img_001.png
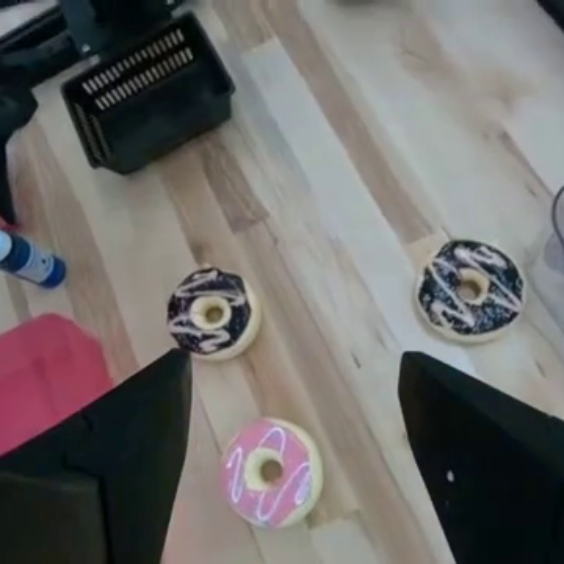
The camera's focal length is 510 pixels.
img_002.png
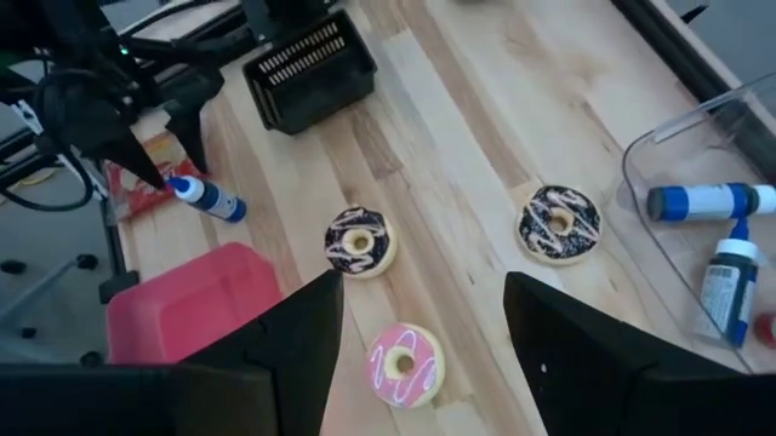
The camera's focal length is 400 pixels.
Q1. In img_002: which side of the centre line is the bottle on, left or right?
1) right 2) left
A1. 2

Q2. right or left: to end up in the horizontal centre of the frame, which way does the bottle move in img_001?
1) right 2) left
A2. 1

